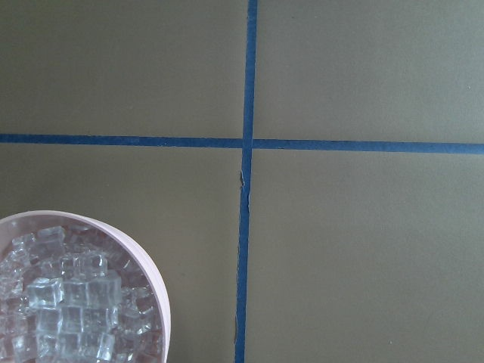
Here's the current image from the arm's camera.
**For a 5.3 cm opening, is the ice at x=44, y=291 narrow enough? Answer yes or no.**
yes

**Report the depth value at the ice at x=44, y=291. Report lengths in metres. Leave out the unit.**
0.321

